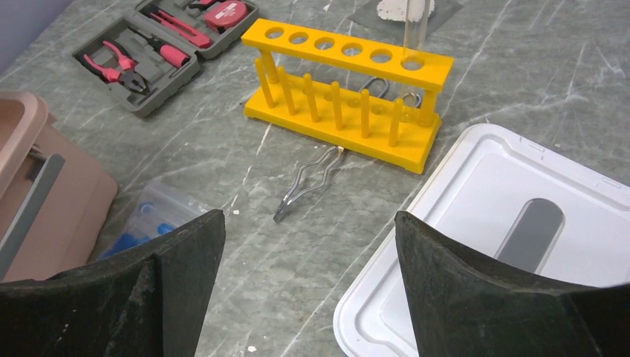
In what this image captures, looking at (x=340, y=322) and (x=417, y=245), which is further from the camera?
(x=340, y=322)

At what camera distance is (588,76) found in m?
0.39

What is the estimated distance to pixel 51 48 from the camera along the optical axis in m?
0.56

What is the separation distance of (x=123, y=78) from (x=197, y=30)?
13.2 cm

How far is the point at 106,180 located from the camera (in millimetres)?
376

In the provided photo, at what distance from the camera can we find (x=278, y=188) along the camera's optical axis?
0.38 metres

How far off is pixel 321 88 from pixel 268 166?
12.3cm

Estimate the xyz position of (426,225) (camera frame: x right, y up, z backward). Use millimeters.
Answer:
(40, -18, -121)

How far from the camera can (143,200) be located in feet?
1.23

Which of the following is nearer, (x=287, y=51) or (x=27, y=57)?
(x=287, y=51)

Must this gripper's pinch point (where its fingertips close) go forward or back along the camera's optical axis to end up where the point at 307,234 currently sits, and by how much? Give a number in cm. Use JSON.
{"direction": "forward", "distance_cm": 19.8}

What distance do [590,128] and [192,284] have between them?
439 mm

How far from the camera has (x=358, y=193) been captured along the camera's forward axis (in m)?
0.36

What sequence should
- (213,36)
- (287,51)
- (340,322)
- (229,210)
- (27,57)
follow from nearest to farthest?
(340,322), (287,51), (229,210), (213,36), (27,57)

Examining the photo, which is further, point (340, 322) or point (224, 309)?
point (224, 309)

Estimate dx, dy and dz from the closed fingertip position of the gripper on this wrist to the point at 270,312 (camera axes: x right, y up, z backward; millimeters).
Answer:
(-44, -114, -167)

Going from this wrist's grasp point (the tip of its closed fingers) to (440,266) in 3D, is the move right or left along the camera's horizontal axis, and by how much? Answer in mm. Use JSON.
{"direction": "right", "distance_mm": 40}

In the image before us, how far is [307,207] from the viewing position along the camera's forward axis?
0.36 meters

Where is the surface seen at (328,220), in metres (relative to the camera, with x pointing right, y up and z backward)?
(0.008, -0.047, -0.351)

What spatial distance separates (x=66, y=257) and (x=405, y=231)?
1.182 ft

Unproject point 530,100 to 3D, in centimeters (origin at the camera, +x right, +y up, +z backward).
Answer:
(25.4, 9.2, -38.7)

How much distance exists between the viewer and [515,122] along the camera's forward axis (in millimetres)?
376

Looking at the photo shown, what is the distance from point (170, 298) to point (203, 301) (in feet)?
0.10

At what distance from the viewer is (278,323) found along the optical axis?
0.31 m

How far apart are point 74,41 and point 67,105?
15.4cm

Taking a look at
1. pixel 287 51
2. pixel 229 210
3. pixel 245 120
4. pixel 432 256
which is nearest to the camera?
pixel 432 256

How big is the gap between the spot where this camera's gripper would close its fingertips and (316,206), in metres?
0.21
